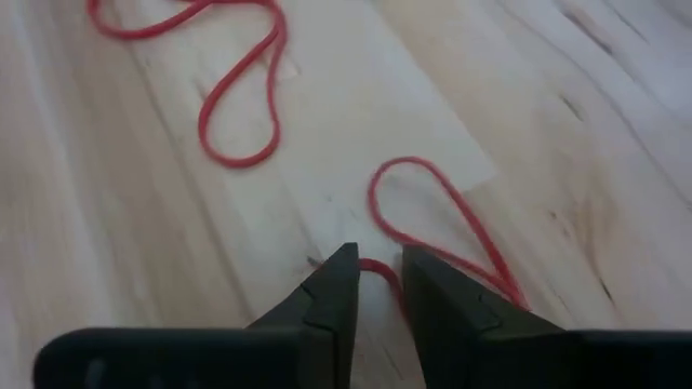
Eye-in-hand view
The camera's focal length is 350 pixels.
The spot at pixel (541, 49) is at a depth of 13 cm.
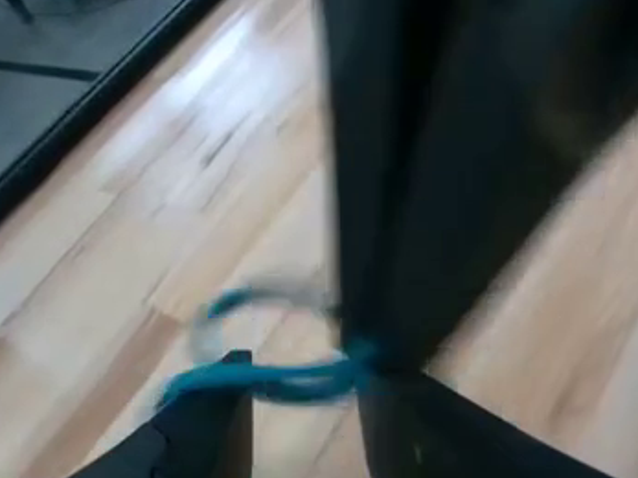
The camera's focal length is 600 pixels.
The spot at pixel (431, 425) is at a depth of 8 cm.
